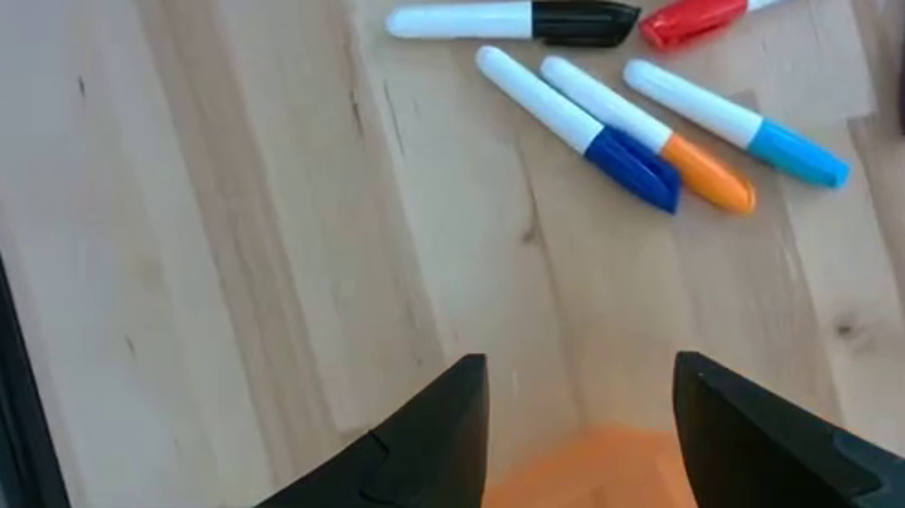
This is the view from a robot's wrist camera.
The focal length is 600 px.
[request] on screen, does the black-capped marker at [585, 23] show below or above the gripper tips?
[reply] Above.
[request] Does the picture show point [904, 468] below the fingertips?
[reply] Yes.
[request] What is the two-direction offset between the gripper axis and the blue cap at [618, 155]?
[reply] Right: 0.017 m, up: 0.026 m.
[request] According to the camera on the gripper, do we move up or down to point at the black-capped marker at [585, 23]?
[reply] Up.
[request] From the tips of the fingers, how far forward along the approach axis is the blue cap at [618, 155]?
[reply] 0.111 m.
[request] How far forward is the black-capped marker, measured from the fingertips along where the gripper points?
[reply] 0.130 m.
